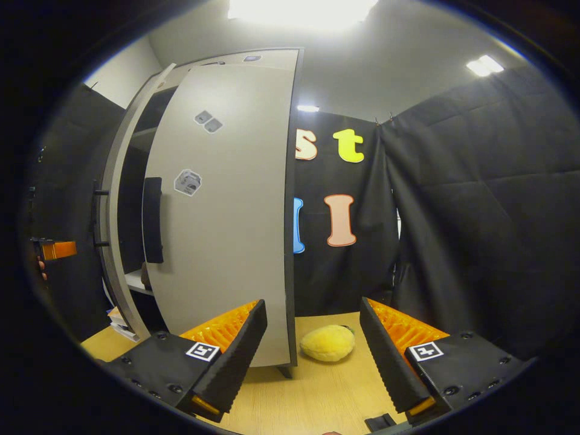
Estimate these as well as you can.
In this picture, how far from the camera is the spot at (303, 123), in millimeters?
1058 mm
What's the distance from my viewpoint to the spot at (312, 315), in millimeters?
960 mm
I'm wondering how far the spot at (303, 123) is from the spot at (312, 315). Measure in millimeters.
1295 mm
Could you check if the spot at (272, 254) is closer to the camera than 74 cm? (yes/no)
yes
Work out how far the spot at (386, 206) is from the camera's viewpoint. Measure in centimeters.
97.8 cm
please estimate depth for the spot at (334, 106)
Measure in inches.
43.4 in
